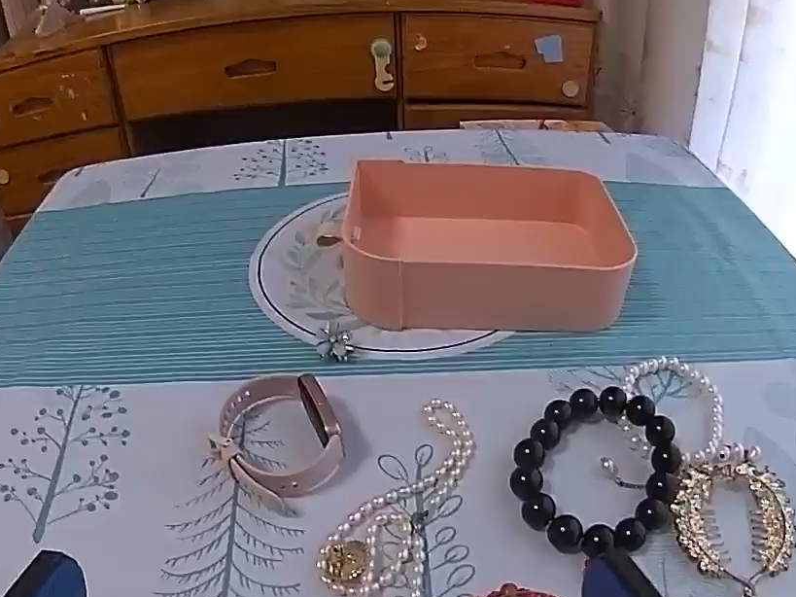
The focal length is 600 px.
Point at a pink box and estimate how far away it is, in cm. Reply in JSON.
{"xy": [445, 243], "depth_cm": 41.1}
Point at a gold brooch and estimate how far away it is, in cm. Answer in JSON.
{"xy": [775, 537], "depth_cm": 22.2}
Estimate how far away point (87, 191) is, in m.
0.53
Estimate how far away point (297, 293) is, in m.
0.38
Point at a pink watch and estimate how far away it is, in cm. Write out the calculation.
Location: (304, 388)
Opposite edges: (225, 463), (333, 409)
Span in the image = √((333 - 225)² + (463 - 409)²) = 121 px
True span ≈ 5.6 cm
Depth = focal length × true span / span in the image = 600 × 5.6 / 121 = 27.8 cm
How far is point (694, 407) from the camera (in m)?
0.29
